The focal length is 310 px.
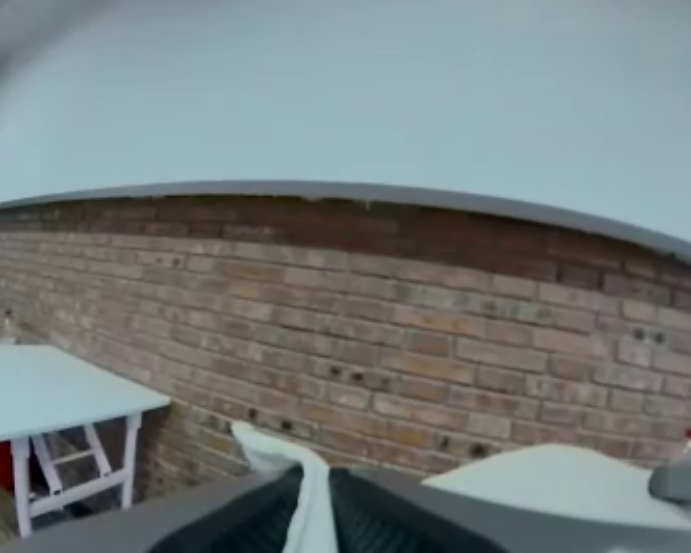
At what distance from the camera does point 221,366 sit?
0.88 m

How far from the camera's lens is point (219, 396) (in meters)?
0.86

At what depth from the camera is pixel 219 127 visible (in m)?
0.94

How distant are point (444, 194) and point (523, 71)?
1.486 feet

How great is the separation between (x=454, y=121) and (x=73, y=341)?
1.61 m

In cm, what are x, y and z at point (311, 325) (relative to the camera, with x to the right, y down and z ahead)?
(-9.4, 13.4, 85.3)

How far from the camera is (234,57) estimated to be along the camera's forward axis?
98.5 centimetres

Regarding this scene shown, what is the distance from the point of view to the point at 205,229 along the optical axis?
993 millimetres

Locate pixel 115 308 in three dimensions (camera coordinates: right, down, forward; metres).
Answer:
(-0.880, 0.102, 1.018)

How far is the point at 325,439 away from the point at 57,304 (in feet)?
4.50

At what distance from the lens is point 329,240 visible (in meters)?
0.90

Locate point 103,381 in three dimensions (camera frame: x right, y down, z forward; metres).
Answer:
(-0.828, 0.342, 0.848)

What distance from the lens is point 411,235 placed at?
0.85m

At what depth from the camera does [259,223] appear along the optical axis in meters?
0.95

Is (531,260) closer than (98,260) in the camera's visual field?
Yes

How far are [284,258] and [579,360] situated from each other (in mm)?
850

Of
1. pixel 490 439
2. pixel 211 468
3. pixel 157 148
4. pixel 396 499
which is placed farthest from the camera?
pixel 157 148

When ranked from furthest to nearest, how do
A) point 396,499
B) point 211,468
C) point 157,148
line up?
point 157,148 → point 211,468 → point 396,499

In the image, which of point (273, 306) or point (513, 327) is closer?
point (513, 327)

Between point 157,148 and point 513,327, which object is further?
point 157,148

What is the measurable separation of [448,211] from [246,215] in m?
0.60

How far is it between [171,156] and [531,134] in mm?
1081

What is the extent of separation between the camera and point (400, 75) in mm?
832
